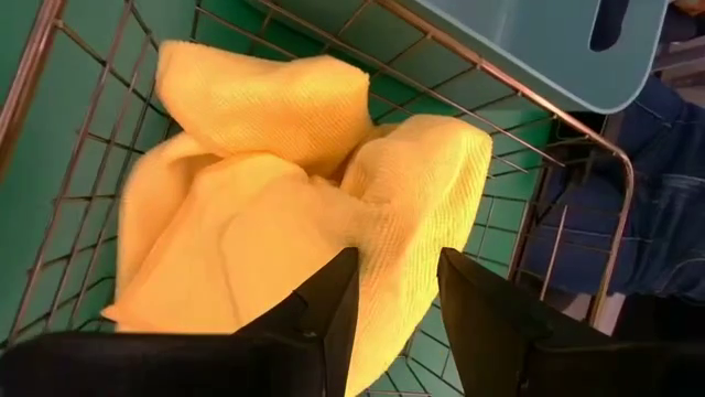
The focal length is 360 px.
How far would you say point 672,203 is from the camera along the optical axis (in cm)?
53.3

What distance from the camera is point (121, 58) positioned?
7.98 inches

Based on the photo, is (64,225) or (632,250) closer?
(64,225)

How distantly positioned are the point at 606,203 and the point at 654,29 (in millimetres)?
379

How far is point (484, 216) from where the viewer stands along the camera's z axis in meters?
0.341

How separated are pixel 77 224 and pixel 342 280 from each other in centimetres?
19.7

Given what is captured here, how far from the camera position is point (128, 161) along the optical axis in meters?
0.207

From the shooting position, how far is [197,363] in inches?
1.39

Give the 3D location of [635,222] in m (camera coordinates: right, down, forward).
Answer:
(0.444, 0.032, 0.560)

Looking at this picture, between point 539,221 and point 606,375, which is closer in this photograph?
point 606,375

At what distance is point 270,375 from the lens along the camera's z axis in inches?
1.47

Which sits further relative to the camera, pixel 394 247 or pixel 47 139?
pixel 47 139

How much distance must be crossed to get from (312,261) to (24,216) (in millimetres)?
173

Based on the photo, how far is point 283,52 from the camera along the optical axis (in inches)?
9.34

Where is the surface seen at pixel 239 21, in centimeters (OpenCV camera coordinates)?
(-7.4, -11.5, 22.6)

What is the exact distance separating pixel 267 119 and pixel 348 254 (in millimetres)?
82

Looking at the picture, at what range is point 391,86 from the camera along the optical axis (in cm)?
28.0
